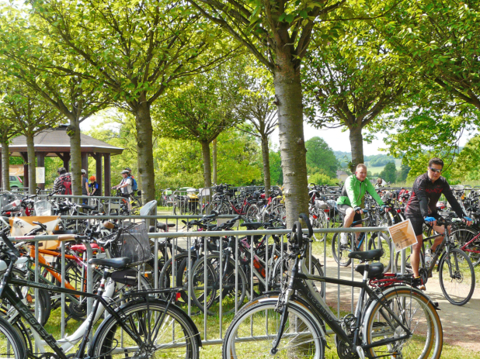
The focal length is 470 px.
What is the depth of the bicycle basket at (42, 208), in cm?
692.8
